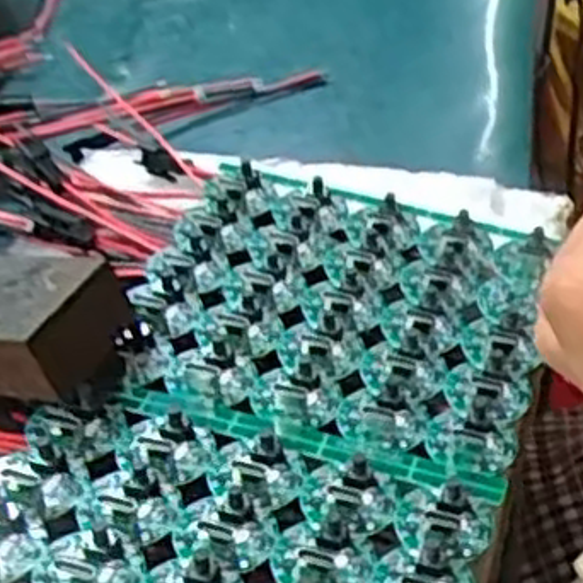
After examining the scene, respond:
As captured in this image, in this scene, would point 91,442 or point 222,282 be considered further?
point 222,282

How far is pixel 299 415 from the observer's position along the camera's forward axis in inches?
10.56

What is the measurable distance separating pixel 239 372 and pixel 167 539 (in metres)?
0.053

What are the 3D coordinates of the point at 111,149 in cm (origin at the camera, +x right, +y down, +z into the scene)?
(-6.0, -4.7, 39.8)

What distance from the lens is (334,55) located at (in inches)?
17.91

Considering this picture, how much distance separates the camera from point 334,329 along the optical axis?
291 mm

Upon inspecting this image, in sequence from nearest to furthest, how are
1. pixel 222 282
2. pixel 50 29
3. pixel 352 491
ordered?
pixel 352 491 < pixel 222 282 < pixel 50 29

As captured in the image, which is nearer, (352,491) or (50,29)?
(352,491)

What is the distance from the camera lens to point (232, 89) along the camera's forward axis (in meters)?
0.442

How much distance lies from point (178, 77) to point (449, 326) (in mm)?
203

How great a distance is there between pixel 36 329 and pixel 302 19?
260mm

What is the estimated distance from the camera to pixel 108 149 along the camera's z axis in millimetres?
399

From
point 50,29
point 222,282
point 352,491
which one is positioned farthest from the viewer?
point 50,29

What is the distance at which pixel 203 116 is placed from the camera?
0.429 metres

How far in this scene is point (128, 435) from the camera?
0.859 feet

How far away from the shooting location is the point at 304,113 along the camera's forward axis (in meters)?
0.425

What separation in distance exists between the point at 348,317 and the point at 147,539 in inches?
3.35

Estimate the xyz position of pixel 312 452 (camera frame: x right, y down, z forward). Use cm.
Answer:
(0.5, 3.8, 25.9)

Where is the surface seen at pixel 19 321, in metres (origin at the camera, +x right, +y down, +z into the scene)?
(-0.060, 0.007, 0.261)

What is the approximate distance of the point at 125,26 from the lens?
49.3cm

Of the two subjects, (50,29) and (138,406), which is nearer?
(138,406)

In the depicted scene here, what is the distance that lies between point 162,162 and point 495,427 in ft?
0.531

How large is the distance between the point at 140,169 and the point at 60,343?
129 mm
